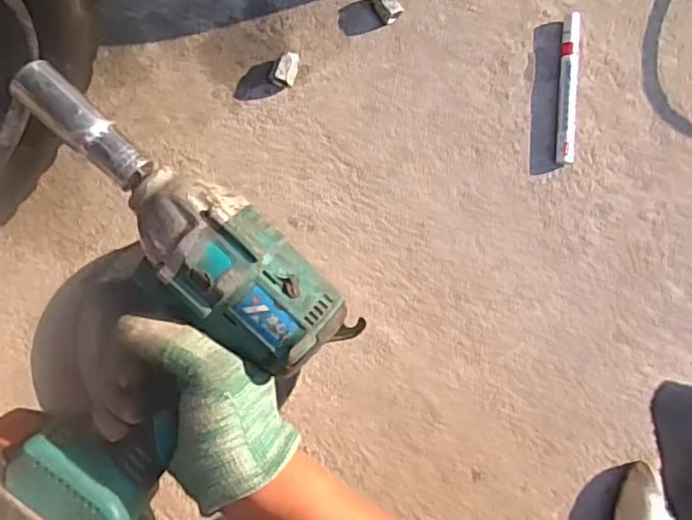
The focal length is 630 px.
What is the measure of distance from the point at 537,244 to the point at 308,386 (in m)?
0.249

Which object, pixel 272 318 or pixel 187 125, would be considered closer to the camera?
pixel 272 318

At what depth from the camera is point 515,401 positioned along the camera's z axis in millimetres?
572

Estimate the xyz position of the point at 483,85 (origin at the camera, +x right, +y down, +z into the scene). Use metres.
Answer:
(0.128, -0.162, 0.578)

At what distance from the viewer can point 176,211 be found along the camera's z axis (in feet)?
1.036

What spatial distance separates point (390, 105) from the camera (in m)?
0.569

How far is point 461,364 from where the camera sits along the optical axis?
56.6 cm

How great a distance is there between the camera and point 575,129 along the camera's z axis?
22.66 inches

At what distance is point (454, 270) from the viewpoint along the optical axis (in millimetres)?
570

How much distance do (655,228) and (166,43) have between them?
485 millimetres

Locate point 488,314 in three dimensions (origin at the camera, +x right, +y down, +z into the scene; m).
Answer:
(0.131, 0.050, 0.573)

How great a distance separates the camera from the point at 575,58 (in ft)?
1.877

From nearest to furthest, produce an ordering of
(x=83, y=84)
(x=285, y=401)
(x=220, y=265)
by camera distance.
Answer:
(x=220, y=265) → (x=83, y=84) → (x=285, y=401)

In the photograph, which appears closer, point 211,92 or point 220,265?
point 220,265

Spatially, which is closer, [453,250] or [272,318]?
[272,318]

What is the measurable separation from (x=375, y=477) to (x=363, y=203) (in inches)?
9.46

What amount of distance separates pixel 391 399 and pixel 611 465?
21.7 cm

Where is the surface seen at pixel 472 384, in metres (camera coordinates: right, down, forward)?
(0.115, 0.113, 0.566)

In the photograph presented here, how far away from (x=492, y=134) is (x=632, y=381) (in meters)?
0.267

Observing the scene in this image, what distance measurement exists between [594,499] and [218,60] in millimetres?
520

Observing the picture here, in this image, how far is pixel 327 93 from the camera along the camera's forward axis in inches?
22.14

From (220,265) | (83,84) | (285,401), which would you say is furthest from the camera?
(285,401)

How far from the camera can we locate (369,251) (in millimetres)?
562
